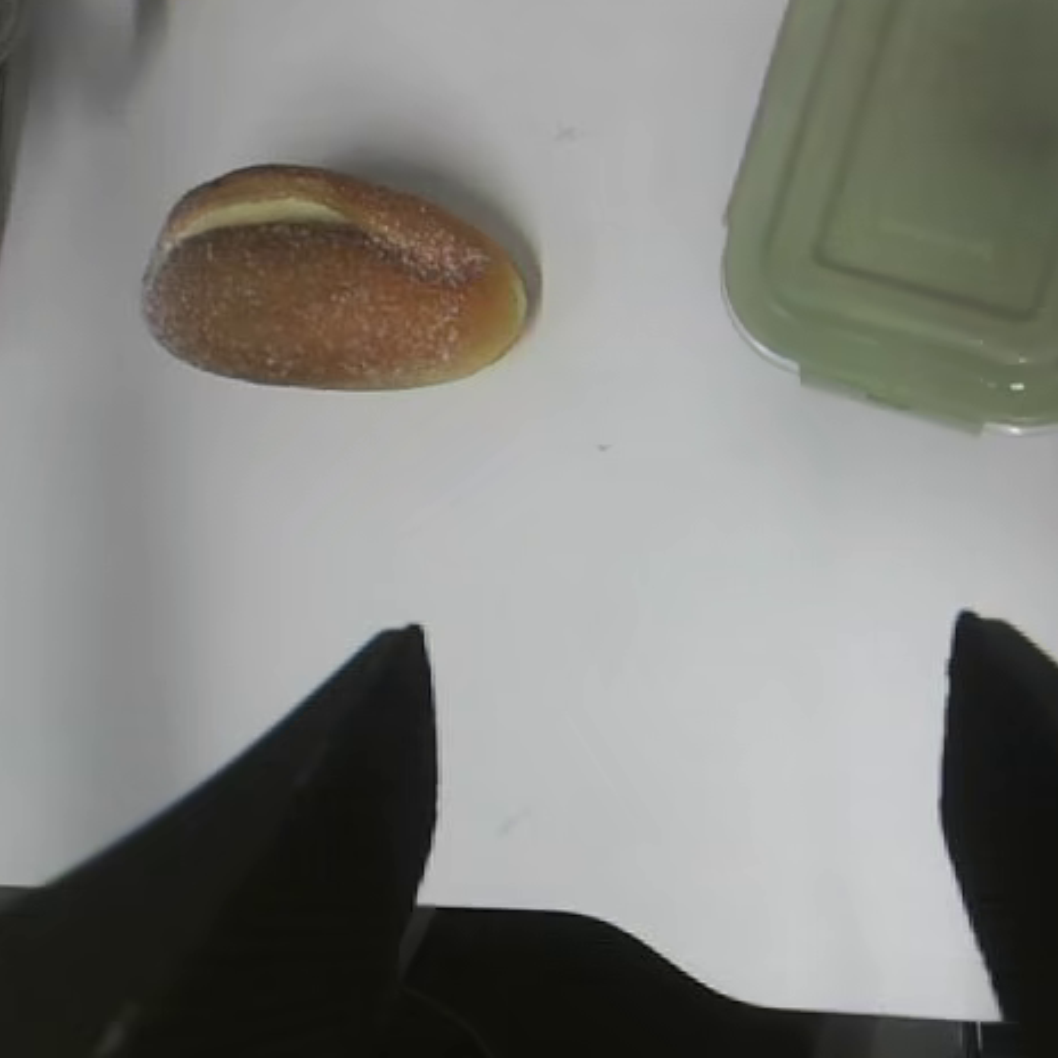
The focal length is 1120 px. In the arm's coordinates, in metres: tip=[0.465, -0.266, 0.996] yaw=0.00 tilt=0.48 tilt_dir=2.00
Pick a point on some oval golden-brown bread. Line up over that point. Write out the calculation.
Oval golden-brown bread: pixel (340, 277)
Where the gripper would land: (822, 559)
Gap right in the picture ≈ -0.126 m
Gap up in the picture ≈ 0.078 m
Picture right, in the arm's axes = (cos(yaw), sin(yaw)) = (cos(0.00), sin(0.00)) = (1.000, 0.000)
Picture up, in the arm's axes = (-sin(yaw), cos(yaw)) = (0.000, 1.000)
Move = gap right · picture right + gap up · picture up = -0.126 · (1.000, 0.000) + 0.078 · (0.000, 1.000) = (-0.126, 0.078) m
New position = tip + move = (0.465, -0.266) + (-0.126, 0.078) = (0.339, -0.188) m
Length of the move = √((-0.126)² + 0.078²) = 0.148 m
Lined up before moving (within 0.02 m)? 0.148 ≥ 0.02, so no
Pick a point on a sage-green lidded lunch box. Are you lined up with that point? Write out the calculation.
Sage-green lidded lunch box: pixel (988, 181)
Where the gripper would land: (822, 559)
Gap right in the picture ≈ 0.042 m
Gap up in the picture ≈ 0.092 m
Picture right, in the arm's axes = (cos(yaw), sin(yaw)) = (cos(0.00), sin(0.00)) = (1.000, 0.000)
Picture up, in the arm's axes = (-sin(yaw), cos(yaw)) = (0.000, 1.000)
Move = gap right · picture right + gap up · picture up = 0.042 · (1.000, 0.000) + 0.092 · (0.000, 1.000) = (0.042, 0.092) m
New position = tip + move = (0.465, -0.266) + (0.042, 0.092) = (0.507, -0.174) m
Length of the move = √(0.042² + 0.092²) = 0.101 m
Lined up (within 0.02 m)? 0.101 ≥ 0.02, so no
